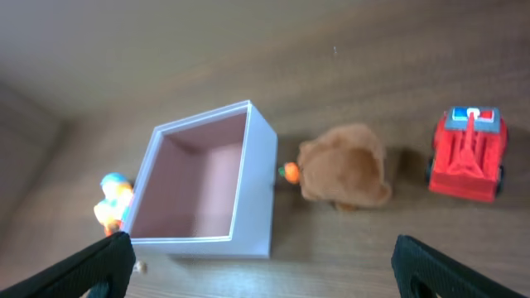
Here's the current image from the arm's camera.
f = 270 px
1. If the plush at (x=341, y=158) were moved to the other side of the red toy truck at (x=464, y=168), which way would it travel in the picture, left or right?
right
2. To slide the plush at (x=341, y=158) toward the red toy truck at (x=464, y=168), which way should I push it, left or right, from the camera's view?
right
